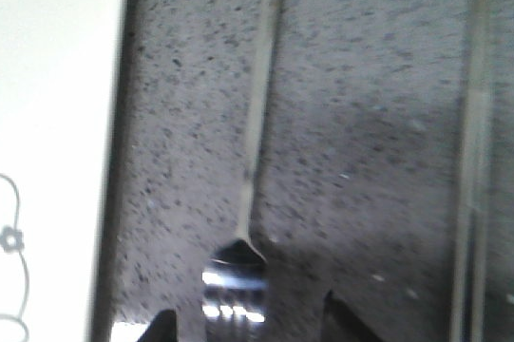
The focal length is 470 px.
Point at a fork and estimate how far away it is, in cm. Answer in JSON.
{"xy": [234, 275], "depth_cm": 18.0}
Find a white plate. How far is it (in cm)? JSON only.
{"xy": [29, 61], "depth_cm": 20.7}
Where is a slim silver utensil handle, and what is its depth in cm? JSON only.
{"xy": [468, 275], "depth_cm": 19.0}
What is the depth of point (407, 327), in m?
0.19
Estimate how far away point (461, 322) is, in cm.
18.8
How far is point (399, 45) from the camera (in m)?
0.20
